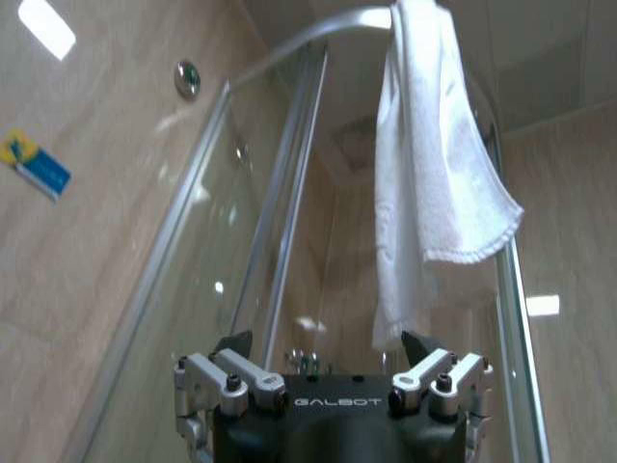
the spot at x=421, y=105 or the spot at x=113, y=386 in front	the spot at x=421, y=105
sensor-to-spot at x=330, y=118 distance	47.8 in
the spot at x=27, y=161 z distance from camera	26.4 in
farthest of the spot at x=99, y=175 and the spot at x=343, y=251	the spot at x=343, y=251
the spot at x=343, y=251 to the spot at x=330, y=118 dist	23.4 in
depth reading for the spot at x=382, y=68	40.2 in
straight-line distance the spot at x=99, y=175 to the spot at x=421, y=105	30.3 in
